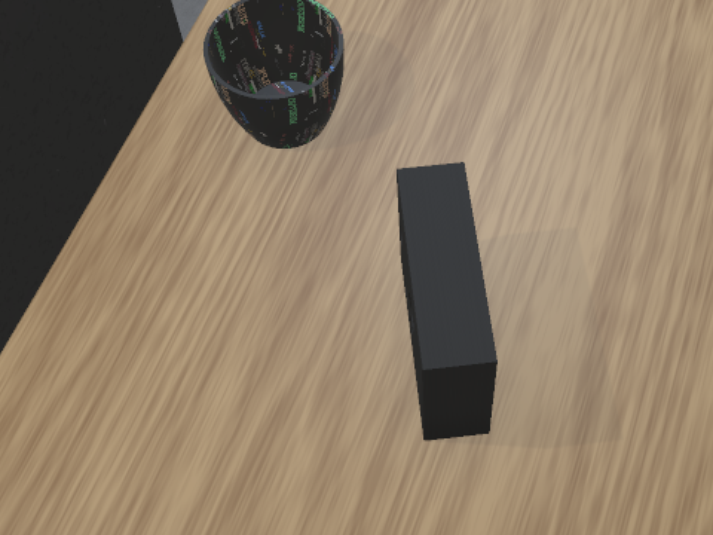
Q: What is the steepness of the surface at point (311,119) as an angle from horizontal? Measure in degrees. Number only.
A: 78
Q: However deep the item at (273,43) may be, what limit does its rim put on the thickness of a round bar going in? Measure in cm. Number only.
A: 8.3
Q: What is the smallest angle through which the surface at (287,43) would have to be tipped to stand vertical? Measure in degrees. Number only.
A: 13
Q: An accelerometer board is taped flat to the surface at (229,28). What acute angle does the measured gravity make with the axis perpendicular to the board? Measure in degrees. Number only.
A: 86
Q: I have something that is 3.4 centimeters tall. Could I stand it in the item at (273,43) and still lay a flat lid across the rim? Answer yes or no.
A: Yes
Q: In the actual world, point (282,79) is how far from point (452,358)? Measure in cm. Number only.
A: 29.8
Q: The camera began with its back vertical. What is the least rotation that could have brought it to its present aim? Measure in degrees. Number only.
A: 60
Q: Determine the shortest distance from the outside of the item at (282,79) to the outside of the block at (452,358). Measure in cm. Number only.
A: 9.5
